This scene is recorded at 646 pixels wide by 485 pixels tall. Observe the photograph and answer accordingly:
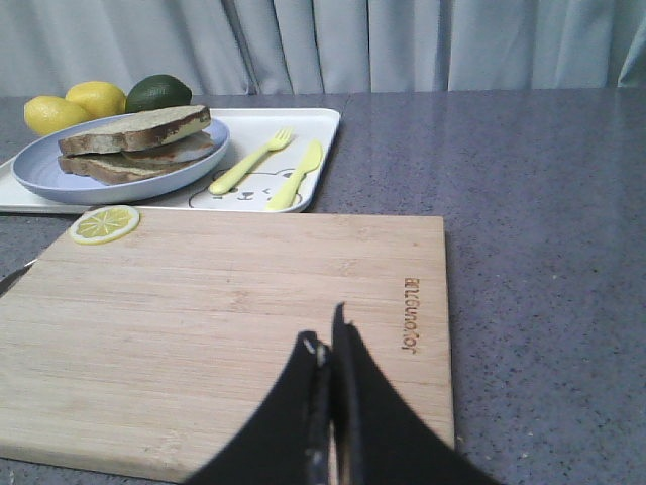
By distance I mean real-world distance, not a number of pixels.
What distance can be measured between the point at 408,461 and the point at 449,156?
0.510 meters

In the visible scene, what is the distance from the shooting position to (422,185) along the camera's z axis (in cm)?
49.7

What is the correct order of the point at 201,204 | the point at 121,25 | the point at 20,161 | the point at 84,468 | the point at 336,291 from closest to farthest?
the point at 84,468
the point at 336,291
the point at 201,204
the point at 20,161
the point at 121,25

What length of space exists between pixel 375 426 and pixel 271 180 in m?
0.459

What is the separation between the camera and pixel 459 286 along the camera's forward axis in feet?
1.199

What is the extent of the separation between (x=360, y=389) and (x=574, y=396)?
248 mm

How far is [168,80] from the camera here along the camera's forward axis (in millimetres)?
642

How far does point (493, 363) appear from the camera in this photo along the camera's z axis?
0.306 m

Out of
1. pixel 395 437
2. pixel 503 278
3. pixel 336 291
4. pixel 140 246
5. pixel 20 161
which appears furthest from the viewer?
pixel 20 161

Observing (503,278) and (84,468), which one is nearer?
(84,468)

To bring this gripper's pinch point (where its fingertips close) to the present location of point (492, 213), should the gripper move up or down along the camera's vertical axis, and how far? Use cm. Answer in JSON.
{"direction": "up", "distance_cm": 4.7}

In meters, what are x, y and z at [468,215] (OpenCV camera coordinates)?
(0.133, -0.014, 0.445)

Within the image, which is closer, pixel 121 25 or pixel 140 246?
pixel 140 246

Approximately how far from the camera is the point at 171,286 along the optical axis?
0.365m

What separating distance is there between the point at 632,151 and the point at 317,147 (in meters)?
0.332

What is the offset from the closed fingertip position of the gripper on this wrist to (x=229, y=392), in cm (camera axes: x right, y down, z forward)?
(-5.4, 5.9, 16.6)

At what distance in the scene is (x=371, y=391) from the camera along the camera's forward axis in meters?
0.085

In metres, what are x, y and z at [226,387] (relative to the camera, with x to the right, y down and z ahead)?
(-0.053, 0.089, 0.285)

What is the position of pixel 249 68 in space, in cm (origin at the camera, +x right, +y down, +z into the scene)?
(-10.6, -24.5, 75.3)

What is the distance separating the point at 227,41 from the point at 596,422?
0.655 m

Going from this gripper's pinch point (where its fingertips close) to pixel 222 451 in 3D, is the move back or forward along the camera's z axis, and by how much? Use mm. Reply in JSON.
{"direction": "back", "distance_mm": 47}

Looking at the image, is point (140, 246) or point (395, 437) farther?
point (140, 246)

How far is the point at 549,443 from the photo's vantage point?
260mm

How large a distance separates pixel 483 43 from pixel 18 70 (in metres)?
0.735

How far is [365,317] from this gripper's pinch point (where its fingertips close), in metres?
0.209

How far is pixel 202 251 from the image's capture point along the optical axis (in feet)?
1.313

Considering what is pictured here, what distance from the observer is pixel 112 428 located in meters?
0.269
